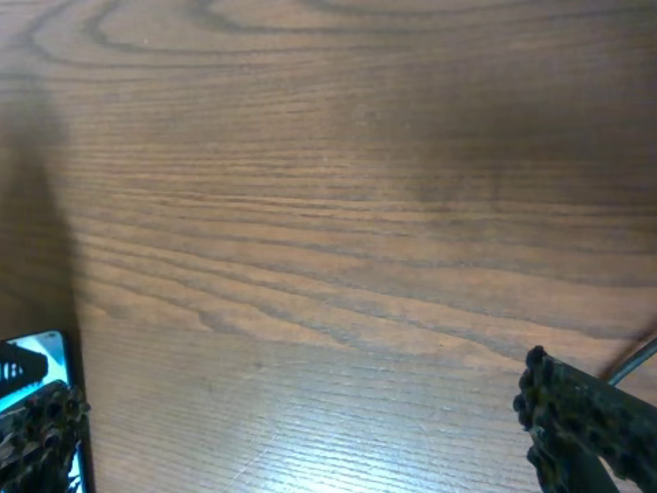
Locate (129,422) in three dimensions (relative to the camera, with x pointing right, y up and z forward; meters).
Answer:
(-0.139, -0.123, 0.296)

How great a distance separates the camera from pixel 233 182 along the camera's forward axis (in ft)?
1.00

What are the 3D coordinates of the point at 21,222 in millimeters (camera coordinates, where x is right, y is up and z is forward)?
(-266, 21, 357)

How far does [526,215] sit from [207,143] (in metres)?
0.21

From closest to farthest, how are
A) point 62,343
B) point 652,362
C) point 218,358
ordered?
point 652,362 → point 218,358 → point 62,343

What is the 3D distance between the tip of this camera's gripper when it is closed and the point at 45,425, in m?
0.05

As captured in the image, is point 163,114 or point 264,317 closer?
point 264,317

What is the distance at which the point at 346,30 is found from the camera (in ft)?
0.99

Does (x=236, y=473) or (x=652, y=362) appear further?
(x=236, y=473)

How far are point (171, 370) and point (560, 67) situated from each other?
11.87 inches

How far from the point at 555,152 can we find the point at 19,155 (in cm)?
41.9

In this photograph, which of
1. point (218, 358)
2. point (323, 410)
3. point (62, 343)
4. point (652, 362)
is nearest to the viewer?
point (652, 362)

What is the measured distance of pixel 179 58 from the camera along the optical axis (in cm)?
33.8

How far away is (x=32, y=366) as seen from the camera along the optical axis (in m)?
0.28

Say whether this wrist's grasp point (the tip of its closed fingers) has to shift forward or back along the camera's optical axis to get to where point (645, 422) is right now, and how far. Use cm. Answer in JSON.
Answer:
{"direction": "back", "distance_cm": 2.3}

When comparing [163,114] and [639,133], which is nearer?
[639,133]

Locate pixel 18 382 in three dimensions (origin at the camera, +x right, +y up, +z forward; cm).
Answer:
(-20.1, -8.9, 26.8)

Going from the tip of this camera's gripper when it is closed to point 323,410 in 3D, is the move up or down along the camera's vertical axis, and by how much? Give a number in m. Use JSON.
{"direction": "down", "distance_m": 0.062}

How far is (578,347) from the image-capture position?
0.23m

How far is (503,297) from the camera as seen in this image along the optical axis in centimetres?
24.8

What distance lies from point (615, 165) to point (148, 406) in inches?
12.41

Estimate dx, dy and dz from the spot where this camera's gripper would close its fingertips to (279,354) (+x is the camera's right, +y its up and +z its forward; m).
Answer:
(-0.021, -0.033, 0.181)

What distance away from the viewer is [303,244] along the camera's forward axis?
28.4cm

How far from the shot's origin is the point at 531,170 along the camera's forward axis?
25.5cm

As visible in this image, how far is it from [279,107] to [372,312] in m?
0.15

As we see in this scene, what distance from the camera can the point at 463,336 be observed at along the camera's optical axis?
250 millimetres

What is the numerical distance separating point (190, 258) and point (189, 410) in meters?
0.10
